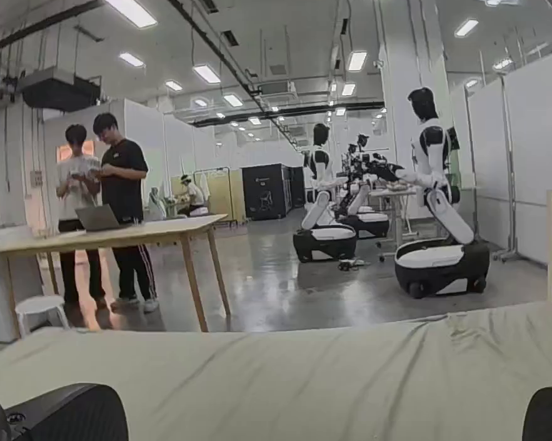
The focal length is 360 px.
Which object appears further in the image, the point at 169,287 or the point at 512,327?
the point at 169,287

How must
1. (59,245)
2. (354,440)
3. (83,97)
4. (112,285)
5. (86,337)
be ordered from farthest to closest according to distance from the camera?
(83,97) > (112,285) > (59,245) > (86,337) > (354,440)

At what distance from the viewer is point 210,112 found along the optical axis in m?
8.006

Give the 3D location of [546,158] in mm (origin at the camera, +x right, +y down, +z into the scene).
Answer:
(2145, -507, 2248)

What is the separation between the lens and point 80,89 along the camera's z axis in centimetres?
618.7

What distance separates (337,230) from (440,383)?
10.748 feet

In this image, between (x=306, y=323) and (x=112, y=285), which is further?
(x=112, y=285)

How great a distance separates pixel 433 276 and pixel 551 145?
1.439 meters

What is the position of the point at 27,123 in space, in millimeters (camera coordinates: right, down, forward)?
(-5507, -2064, 6472)

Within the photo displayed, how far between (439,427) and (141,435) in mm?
592

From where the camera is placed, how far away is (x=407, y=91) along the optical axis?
216.23 inches

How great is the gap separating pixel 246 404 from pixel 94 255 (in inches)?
114.05

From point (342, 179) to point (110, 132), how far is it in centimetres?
256.5

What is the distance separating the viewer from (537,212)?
2449mm

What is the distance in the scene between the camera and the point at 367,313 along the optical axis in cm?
235.3

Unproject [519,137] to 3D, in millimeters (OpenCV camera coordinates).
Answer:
(2160, -760, 2611)

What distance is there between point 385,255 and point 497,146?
66.77 inches

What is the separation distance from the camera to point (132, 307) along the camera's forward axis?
120.65 inches

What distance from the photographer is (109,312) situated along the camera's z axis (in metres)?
2.882

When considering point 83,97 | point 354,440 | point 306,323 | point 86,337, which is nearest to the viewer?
point 354,440

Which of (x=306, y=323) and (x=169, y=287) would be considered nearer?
(x=306, y=323)

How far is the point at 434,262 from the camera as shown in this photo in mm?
2293

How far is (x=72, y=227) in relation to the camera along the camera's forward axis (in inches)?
113.98
